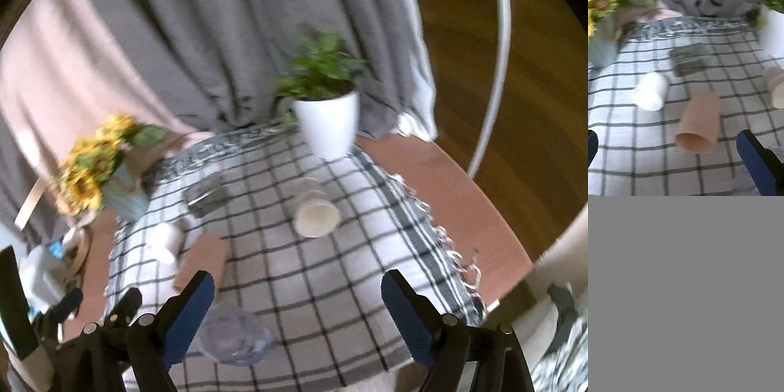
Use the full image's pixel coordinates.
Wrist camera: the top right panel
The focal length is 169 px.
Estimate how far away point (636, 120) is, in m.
0.355
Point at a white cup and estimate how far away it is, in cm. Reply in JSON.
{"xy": [651, 91], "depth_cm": 32.7}
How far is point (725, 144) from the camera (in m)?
0.296
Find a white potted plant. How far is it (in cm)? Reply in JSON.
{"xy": [781, 26], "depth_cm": 37.0}
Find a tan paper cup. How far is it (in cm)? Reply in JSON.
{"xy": [699, 124], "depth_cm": 26.1}
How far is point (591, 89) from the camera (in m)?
0.432
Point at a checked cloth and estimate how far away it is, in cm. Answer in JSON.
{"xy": [642, 171], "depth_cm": 27.7}
